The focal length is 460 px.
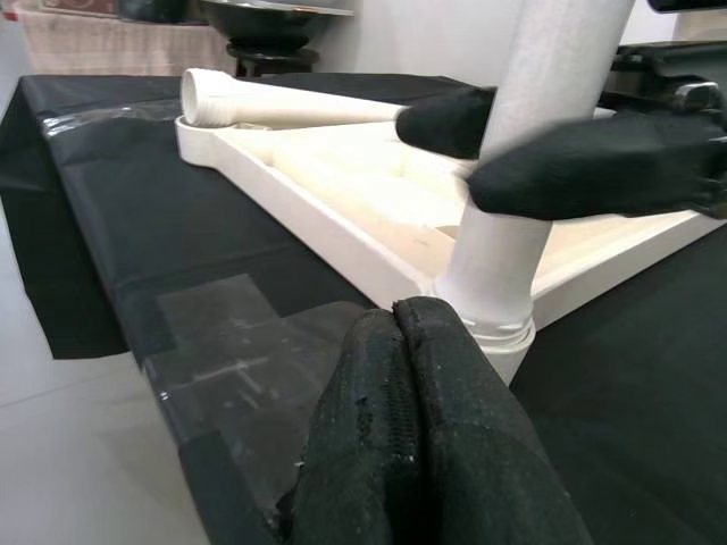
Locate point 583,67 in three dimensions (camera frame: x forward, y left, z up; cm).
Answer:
(14.7, -6.8, 6.7)

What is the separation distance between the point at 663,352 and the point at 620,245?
0.07 m

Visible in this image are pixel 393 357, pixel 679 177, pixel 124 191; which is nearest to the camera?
pixel 393 357

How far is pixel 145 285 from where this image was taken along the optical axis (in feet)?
0.87

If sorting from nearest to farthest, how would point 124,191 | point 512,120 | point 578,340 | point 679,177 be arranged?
1. point 679,177
2. point 512,120
3. point 578,340
4. point 124,191

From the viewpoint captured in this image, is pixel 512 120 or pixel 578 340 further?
pixel 578 340

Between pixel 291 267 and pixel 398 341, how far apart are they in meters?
0.23

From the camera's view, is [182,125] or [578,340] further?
[182,125]

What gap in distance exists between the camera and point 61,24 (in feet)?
3.90

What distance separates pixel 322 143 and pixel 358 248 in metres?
0.20

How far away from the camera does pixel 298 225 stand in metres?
0.33

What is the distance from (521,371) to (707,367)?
0.409 ft

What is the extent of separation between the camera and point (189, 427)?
192 mm

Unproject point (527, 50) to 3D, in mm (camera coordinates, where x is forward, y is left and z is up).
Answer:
(152, -52, 75)

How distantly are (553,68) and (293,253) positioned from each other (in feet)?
0.68

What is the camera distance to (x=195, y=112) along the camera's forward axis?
0.41 metres

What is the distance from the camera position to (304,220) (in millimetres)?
320

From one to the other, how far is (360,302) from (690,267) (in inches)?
11.70

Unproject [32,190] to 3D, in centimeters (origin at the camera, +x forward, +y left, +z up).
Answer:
(66.1, 48.9, 12.5)

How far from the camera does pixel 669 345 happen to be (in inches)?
11.49

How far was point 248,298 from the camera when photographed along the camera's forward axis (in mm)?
269

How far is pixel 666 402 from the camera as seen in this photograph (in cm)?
24.8

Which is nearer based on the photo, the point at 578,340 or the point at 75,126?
the point at 578,340
